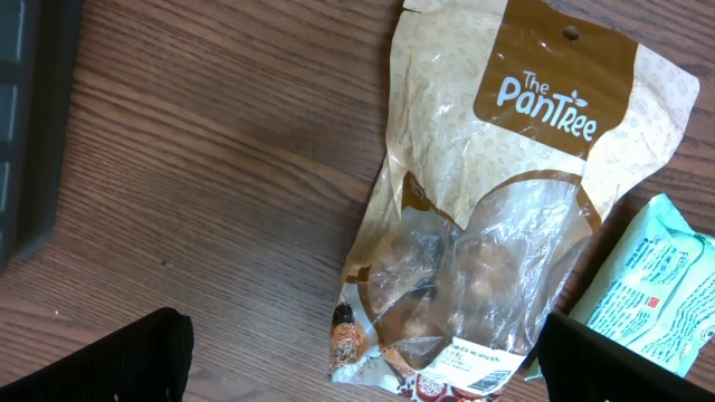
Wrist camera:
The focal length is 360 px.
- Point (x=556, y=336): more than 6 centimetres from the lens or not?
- yes
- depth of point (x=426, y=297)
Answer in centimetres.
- Its depth is about 18.6 centimetres.
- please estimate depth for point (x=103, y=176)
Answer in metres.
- Somewhere near 0.218 metres.
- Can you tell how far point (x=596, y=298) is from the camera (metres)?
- About 0.194 metres.
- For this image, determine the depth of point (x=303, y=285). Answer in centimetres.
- 22.8 centimetres, roughly.
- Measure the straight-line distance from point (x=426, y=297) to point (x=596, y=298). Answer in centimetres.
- 9.4 centimetres
